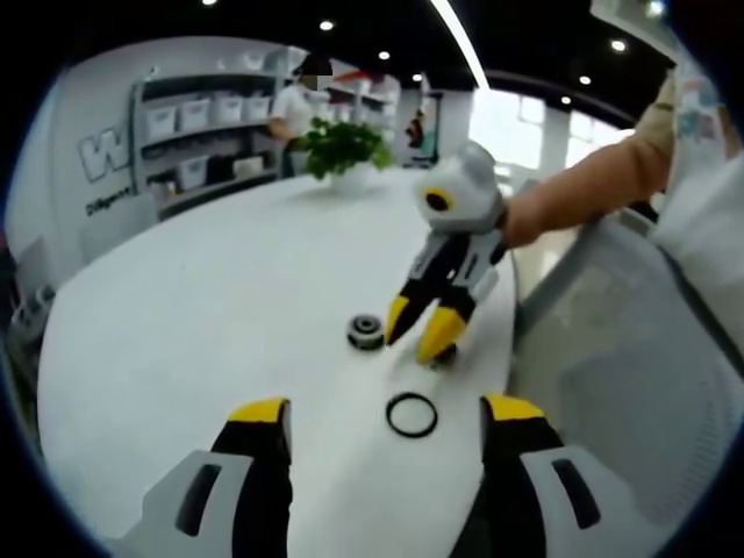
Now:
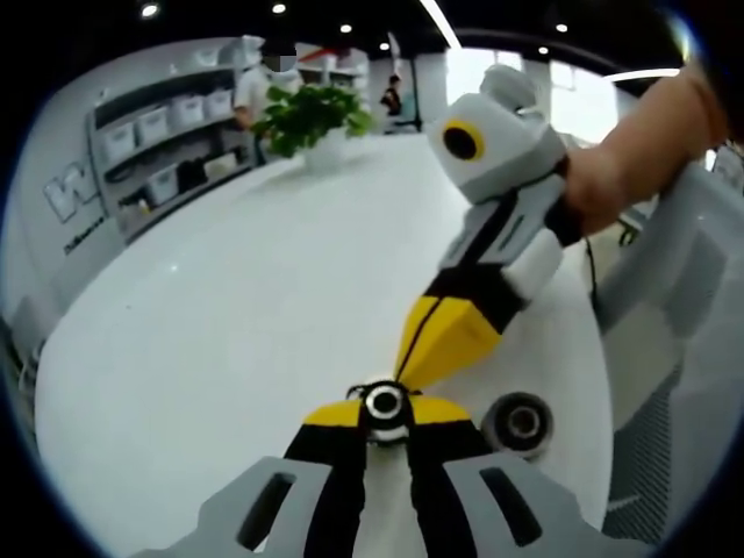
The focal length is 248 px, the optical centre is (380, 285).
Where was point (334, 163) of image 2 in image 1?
[356, 190]
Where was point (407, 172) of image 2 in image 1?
[412, 209]
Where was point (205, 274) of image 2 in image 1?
[254, 256]
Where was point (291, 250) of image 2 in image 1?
[321, 251]
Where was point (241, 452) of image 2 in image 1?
[283, 348]
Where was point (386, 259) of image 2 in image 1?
[383, 266]
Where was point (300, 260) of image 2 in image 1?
[328, 259]
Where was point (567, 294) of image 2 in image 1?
[496, 301]
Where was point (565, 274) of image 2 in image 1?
[500, 291]
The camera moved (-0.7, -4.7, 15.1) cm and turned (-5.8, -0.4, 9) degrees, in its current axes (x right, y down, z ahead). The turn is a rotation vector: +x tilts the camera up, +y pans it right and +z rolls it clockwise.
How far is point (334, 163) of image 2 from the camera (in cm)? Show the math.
Same point in image 1: (356, 190)
Lens distortion: too large to triangulate
Depth ≈ 66.9 cm
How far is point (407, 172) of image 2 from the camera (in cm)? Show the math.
Same point in image 1: (412, 209)
Lens distortion: too large to triangulate
Depth ≈ 55.1 cm
